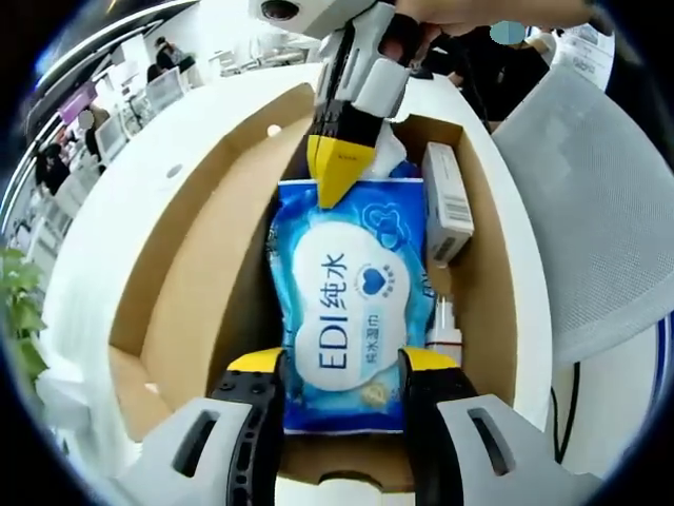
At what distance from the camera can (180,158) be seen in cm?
32.9

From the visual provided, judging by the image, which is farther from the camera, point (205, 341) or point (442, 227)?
point (442, 227)

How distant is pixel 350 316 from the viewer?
114 mm

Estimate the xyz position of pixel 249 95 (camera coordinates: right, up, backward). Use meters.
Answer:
(-0.267, 0.438, -0.470)

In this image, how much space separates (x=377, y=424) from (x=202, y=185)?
0.291 meters

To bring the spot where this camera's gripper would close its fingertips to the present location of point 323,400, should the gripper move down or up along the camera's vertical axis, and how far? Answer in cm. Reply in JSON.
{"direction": "down", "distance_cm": 2.8}

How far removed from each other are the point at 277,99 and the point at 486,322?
29.7cm

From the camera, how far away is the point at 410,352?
9.9cm

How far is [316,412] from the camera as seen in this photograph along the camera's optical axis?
0.321 ft

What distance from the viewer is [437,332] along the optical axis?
0.483 feet

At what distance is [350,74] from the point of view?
8.9 centimetres

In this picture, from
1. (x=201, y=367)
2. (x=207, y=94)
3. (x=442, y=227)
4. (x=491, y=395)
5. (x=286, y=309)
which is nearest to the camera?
(x=491, y=395)

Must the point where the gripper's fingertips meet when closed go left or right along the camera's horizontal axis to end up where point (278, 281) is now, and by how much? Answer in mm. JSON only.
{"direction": "left", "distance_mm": 35}

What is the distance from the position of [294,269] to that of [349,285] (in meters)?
0.032

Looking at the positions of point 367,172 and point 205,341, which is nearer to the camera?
point 205,341

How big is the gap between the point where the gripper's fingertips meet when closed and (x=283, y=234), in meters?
0.069

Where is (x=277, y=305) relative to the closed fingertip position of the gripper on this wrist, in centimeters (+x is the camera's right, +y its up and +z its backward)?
(-4.2, 1.5, -1.6)

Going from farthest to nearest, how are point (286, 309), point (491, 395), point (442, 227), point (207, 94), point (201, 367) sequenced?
point (207, 94) > point (442, 227) > point (286, 309) > point (201, 367) > point (491, 395)

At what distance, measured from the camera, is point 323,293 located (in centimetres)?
11.9

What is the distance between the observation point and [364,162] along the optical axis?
0.118 m

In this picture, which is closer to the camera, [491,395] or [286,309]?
[491,395]

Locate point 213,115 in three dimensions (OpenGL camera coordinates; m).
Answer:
(-0.339, 0.352, -0.423)

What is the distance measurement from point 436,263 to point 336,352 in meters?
0.139

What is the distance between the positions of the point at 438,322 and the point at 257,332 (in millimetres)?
130

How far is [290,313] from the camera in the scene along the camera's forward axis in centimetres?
11.7

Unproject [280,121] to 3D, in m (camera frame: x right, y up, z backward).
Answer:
(-0.078, 0.158, -0.232)

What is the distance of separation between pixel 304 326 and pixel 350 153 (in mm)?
96
